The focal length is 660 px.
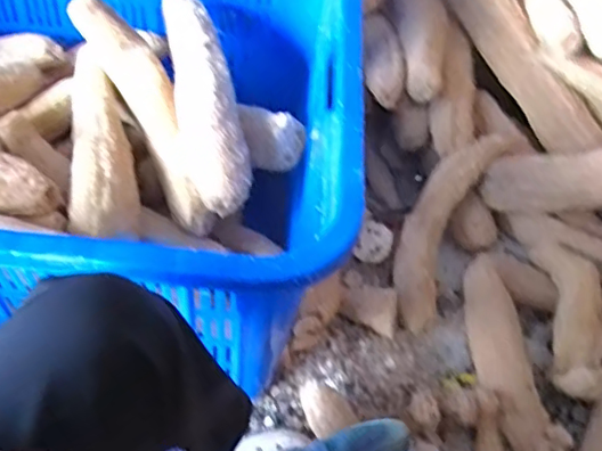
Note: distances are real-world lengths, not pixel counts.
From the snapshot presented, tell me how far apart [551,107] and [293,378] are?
0.585 metres

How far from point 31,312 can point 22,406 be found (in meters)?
0.061

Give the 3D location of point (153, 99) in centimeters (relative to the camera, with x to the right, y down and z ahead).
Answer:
(-19.2, -16.3, 84.7)

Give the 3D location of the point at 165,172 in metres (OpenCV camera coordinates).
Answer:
(-0.174, -0.068, 0.840)

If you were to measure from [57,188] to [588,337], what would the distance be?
28.13 inches

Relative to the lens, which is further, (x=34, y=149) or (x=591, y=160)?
(x=591, y=160)

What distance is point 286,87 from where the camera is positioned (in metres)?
1.053

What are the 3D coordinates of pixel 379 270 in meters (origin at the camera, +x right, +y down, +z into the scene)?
(0.118, 0.069, 1.009)

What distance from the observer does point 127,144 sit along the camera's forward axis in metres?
0.835

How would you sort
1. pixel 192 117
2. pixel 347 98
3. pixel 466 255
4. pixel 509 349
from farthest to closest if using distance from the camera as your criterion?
pixel 466 255 → pixel 509 349 → pixel 192 117 → pixel 347 98

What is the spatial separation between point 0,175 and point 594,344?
78.7 centimetres

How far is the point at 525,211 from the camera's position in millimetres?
1050

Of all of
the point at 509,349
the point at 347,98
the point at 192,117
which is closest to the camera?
the point at 347,98

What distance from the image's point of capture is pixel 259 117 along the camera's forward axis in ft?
2.697

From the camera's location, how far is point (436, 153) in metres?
1.077

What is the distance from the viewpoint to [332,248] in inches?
21.46

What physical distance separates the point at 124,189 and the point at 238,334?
0.228m

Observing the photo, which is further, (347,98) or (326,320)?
(326,320)

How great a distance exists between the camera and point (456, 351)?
968mm

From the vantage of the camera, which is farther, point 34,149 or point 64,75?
point 64,75

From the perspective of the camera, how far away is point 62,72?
36.77 inches

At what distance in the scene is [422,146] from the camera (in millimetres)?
1119

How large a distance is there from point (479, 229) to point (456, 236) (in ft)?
0.118
